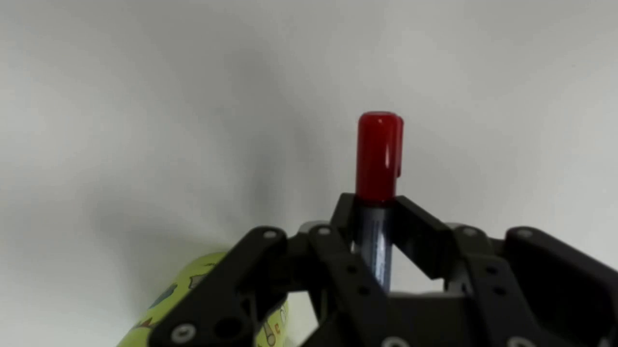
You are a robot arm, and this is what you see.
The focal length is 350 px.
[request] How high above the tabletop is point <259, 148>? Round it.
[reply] 0.00m.
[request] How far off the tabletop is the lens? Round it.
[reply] 0.21m.
